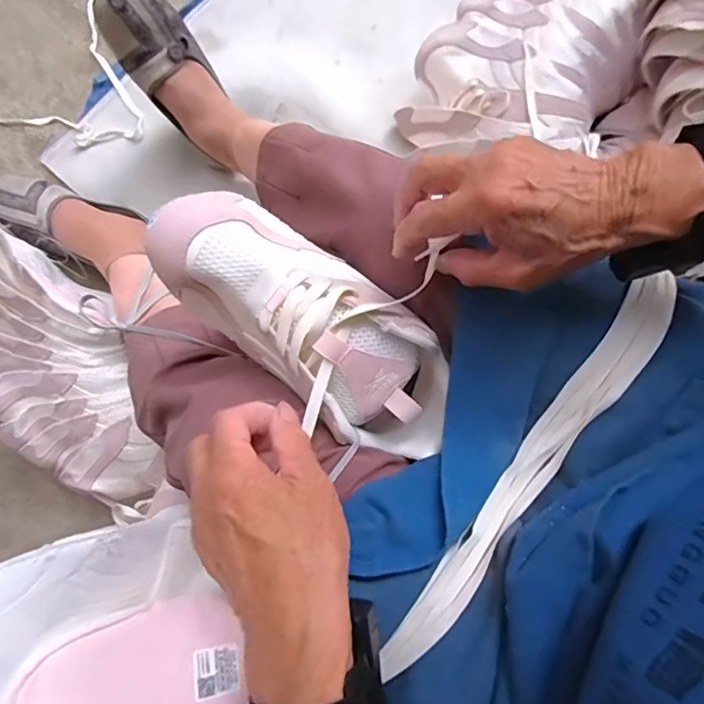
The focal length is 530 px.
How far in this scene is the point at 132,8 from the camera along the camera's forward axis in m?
0.556

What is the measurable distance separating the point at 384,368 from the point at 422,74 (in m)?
0.518

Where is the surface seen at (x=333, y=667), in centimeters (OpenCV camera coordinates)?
(-0.7, 12.8, 21.6)

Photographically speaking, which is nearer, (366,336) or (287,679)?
(287,679)

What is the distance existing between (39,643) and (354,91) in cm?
73.2

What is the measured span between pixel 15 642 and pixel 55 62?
2.569ft

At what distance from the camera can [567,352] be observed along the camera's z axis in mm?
365

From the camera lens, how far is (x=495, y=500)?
1.174 ft

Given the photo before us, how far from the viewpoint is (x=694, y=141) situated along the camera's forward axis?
0.901 feet

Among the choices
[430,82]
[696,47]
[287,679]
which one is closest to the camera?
[287,679]

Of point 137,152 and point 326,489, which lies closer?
point 326,489

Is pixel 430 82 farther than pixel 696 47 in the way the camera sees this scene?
Yes

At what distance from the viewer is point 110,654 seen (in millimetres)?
292

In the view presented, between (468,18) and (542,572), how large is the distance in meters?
0.662

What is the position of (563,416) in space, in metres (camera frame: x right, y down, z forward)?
(0.142, 0.043, 0.359)

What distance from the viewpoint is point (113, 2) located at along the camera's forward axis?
0.545m

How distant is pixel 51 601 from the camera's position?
286 mm

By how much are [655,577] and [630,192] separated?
189 millimetres

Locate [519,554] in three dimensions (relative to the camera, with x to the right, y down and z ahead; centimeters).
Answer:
(10.2, 12.4, 32.8)

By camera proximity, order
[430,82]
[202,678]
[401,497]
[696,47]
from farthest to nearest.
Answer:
[430,82] > [696,47] > [401,497] > [202,678]

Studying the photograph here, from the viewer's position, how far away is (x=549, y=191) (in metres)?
0.275

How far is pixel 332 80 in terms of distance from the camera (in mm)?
772

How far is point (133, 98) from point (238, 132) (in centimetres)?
24.0
